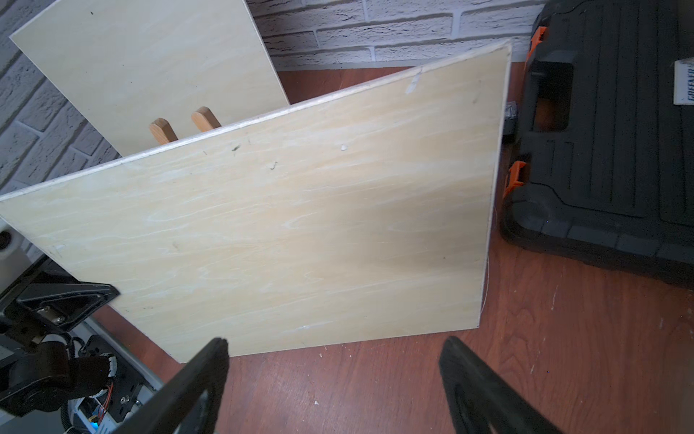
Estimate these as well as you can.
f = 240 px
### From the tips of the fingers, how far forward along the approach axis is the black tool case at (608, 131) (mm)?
220 mm.

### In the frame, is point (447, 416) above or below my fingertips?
Below.

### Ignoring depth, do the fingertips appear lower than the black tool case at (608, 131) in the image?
Yes.

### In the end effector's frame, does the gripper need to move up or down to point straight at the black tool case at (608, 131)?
Up.

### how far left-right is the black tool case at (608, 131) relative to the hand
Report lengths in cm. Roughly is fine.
Right by 30 cm.

